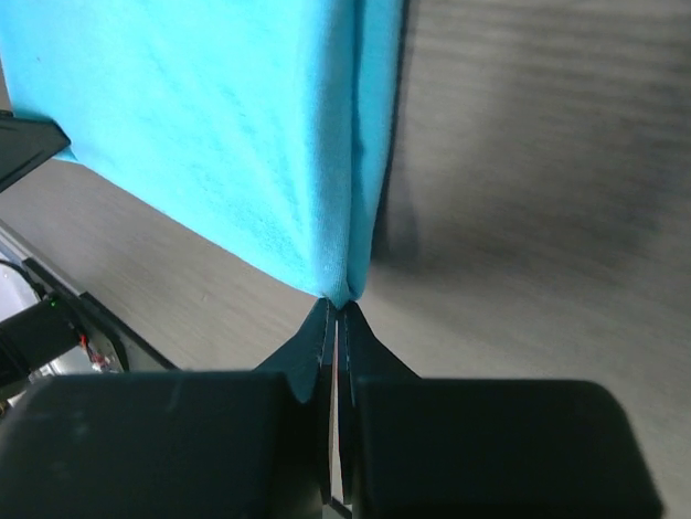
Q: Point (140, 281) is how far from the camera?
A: 31.3 cm, roughly.
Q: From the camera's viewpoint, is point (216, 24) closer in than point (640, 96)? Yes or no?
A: no
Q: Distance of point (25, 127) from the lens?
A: It's about 21.4 cm away.
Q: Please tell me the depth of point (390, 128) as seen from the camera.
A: 11.9 cm.
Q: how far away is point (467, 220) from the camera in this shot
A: 12.0 cm or so.
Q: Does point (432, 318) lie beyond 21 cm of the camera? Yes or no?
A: no
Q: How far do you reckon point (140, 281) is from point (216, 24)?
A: Just about 22.8 cm.
